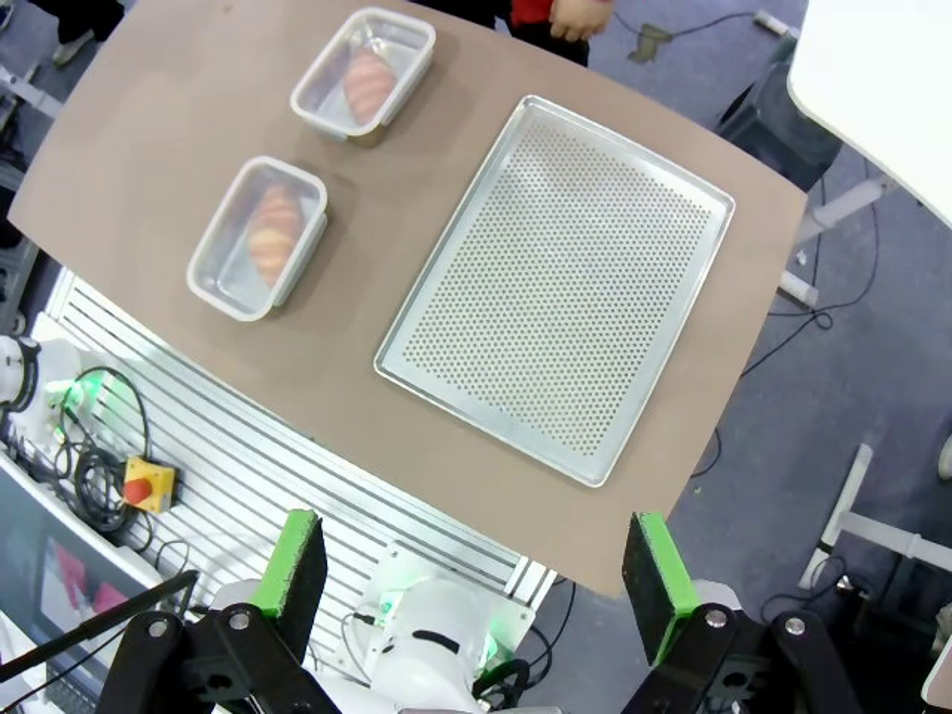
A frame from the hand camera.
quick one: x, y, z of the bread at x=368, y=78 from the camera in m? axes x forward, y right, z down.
(0.659, -0.150, -0.396)
